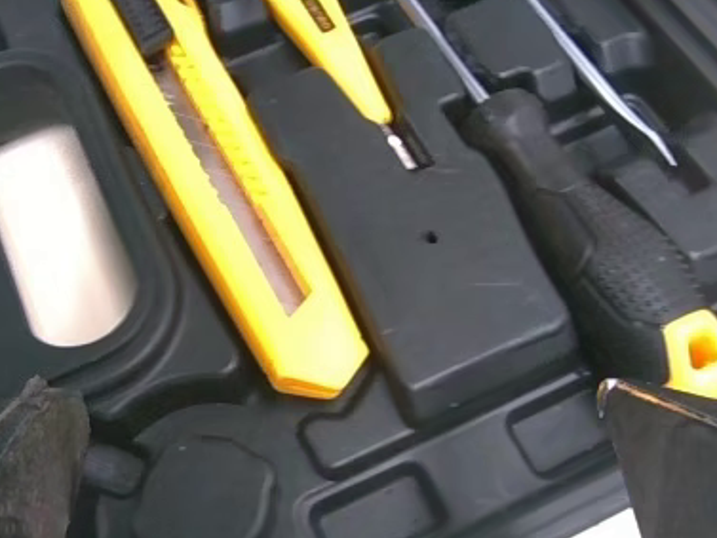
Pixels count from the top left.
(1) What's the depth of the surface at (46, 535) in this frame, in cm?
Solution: Maybe 7.7 cm.
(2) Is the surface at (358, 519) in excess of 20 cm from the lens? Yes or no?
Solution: No.
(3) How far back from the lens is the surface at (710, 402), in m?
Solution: About 0.085 m.
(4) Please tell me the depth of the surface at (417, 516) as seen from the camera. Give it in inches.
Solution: I'd estimate 5.6 in.
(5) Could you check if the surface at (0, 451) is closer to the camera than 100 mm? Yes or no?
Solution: Yes.
